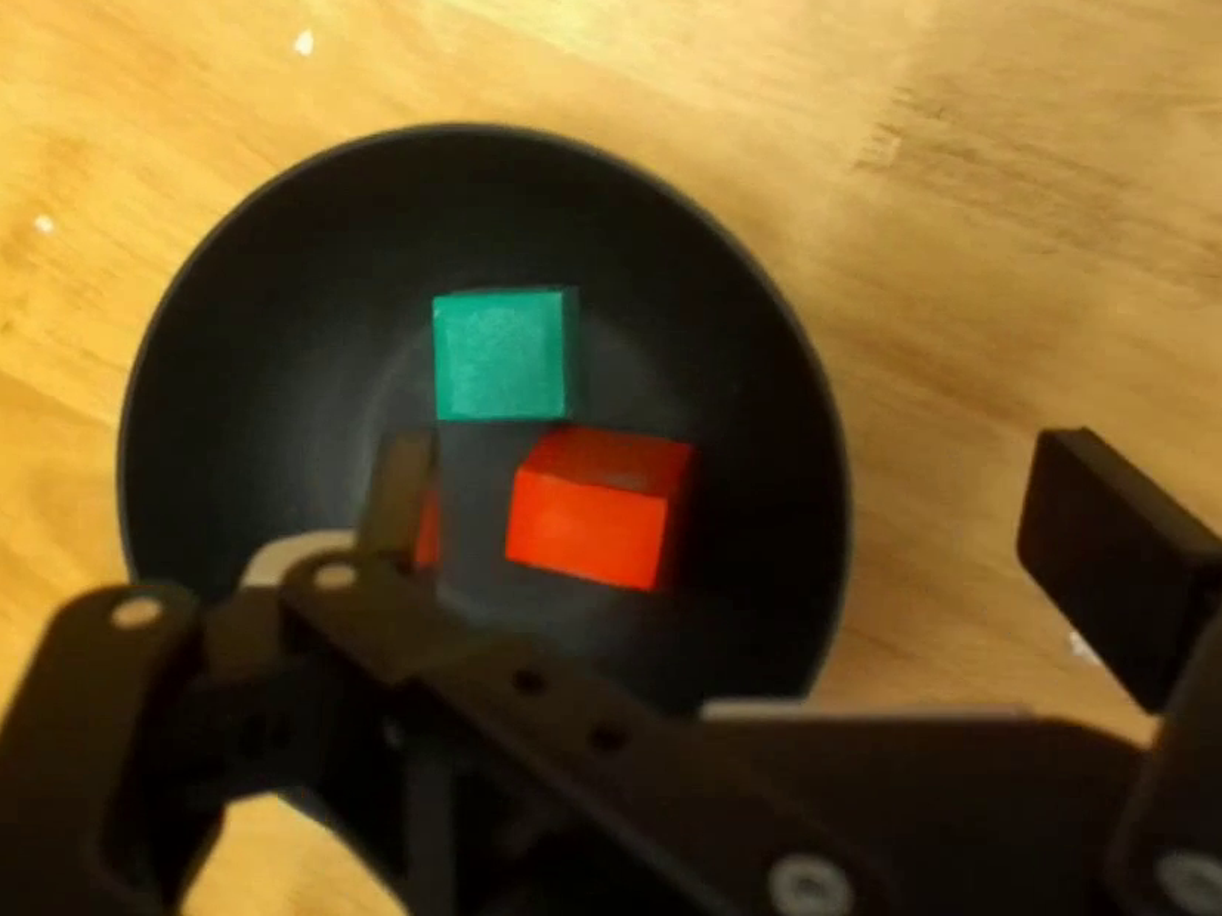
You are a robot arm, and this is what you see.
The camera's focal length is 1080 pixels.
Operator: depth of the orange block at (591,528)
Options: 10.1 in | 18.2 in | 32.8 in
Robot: 10.1 in
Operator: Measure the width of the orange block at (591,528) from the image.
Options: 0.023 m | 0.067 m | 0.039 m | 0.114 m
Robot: 0.039 m
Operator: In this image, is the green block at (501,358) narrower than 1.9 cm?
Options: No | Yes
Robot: No
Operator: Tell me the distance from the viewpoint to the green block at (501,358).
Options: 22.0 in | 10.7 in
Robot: 10.7 in
